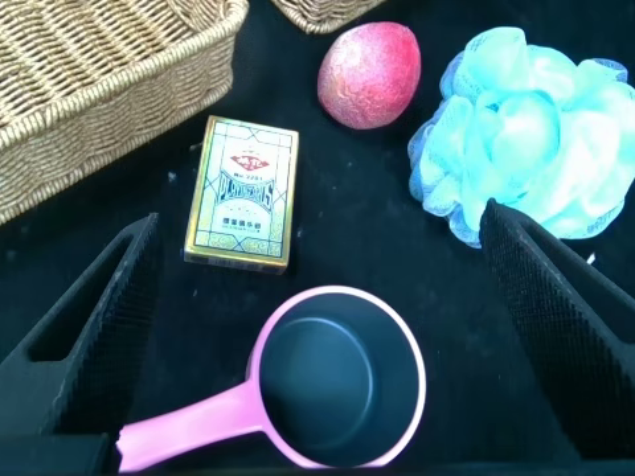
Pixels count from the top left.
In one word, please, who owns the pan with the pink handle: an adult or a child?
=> Unknown.
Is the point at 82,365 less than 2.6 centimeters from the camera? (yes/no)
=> No.
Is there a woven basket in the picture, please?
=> Yes, there is a woven basket in the upper left.
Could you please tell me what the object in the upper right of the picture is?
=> It is a light blue mesh bath pouf.
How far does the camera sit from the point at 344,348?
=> The distance from the camera to the point at 344,348 is 26 centimeters.
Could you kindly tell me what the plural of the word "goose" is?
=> The plural of "goose" is "geese".
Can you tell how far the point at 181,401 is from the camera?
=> The point at 181,401 is at a depth of 23 centimeters.
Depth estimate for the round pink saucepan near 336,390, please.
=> The z-distance from the camera to the round pink saucepan near 336,390 is 25 centimeters.
